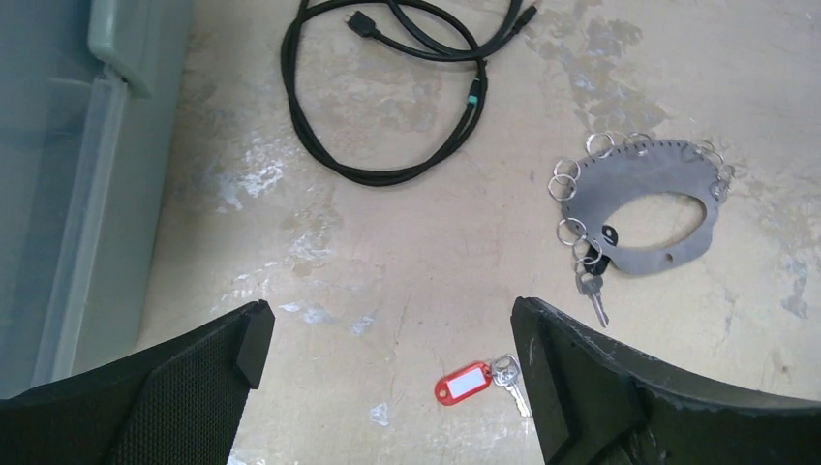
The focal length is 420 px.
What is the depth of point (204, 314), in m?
0.303
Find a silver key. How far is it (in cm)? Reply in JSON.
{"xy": [505, 370], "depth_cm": 34.3}
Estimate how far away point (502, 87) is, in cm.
37.1
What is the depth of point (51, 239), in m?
0.190
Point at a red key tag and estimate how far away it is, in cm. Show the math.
Position in the image: (466, 382)
Edges: (436, 397), (490, 370)
Apparent size = sqrt((490 - 436)^2 + (397 - 370)^2) = 60 px
Physical size: about 4.8 cm
Depth = focal length * physical size / apparent size = 420 * 4.8 / 60 = 33.6 cm
